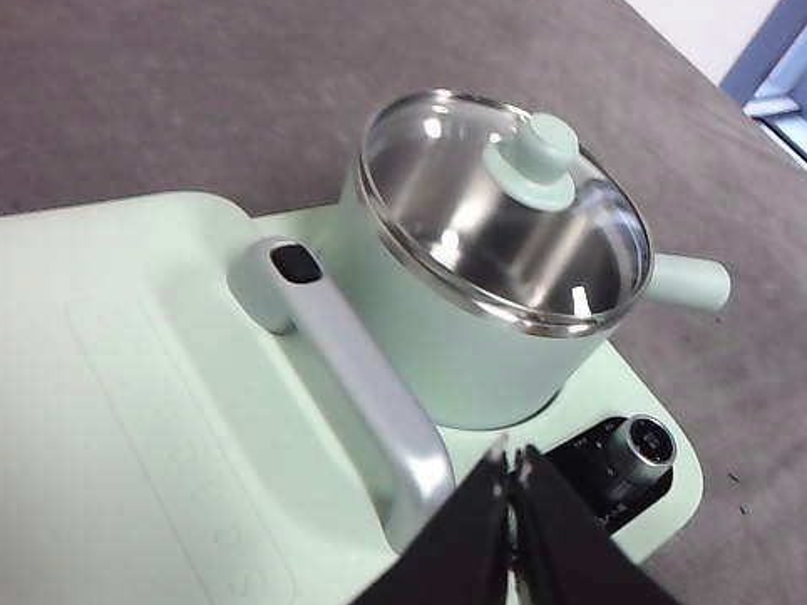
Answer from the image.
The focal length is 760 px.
Q1. Along the gripper's axis, how far is the chrome handle at pixel <357, 374> ahead of the jaws? Reply in plain English.
A1. 15.1 centimeters along the approach axis.

Q2. In which lateral direction, left or right, does the chrome handle at pixel <357, 374> sit relative to the gripper? Reply in plain English.
A2. It's left for the chrome handle at pixel <357, 374>.

